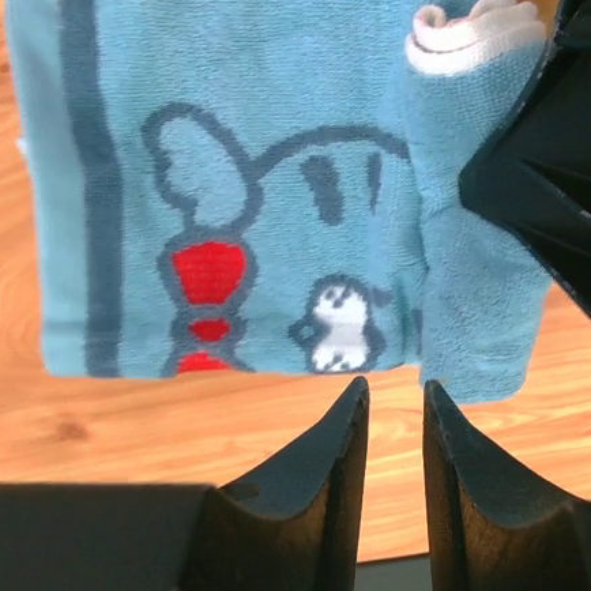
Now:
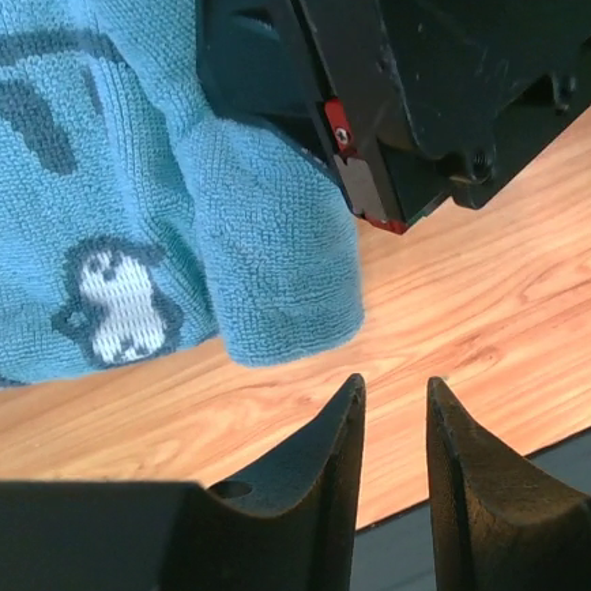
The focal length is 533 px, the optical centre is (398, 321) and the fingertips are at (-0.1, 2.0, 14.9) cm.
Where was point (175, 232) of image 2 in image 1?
[400, 285]
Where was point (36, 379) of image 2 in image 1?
[266, 370]
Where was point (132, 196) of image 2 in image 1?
[384, 254]
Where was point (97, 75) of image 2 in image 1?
[385, 165]
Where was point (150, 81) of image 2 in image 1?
[426, 176]
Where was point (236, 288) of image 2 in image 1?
[449, 340]
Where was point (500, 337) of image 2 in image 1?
out of view
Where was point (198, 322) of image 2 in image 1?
[393, 354]
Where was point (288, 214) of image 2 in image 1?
[506, 295]
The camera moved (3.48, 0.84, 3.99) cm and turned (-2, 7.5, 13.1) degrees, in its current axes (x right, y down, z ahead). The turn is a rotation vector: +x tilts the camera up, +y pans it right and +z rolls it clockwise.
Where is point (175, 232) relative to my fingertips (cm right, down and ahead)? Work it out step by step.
Same point in image 1: (400, 285)
Lens distortion: small
Without the rotation = (400, 285) rotated by (2, -7.5, -13.1) degrees = (320, 274)
Shift in x = 320 - 175 = 145 px
Pixels from centre = 320 - 398 = -78 px
Depth = (focal length * move right - pixels from centre * move ahead) / shift = (533 * 3.48 - (-78) * 3.99) / 145 = (1854.84 - (-311.22)) / 145 = 2166.06 / 145 = 14.9 cm
Right of the camera = (x - centre x) * depth / focal length = (175 - 398) * 14.9 / 533 = -6.2 cm
Down from the camera = (y - centre y) * depth / focal length = (232 - 321) * 14.9 / 533 = -2.5 cm
From the fingertips = (right, down, depth) - fingertips = (-6.2, -2.5, 14.9) - (-0.1, 2.0, 14.9) = (-6.1, -4.5, 0.0) cm
If I closed now, would that point be between the fingertips? no
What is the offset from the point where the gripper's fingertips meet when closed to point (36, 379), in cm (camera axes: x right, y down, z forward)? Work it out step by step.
Same point in image 1: (266, 370)
Lens distortion: small
Without the rotation = (266, 370) rotated by (2, -7.5, -13.1) degrees = (204, 391)
Shift in x = 204 - 36 = 168 px
Pixels from centre = 204 - 398 = -194 px
Depth = (focal length * move right - pixels from centre * move ahead) / shift = (533 * 3.48 - (-194) * 3.99) / 168 = (1854.84 - (-774.06)) / 168 = 2628.9 / 168 = 15.6 cm
Right of the camera: about -10.8 cm
Down from the camera: about 1.7 cm
From the fingertips = (right, down, depth) - fingertips = (-10.8, 1.7, 15.6) - (-0.1, 2.0, 14.9) = (-10.7, -0.3, 0.7) cm
If I closed now, would that point be between the fingertips? no
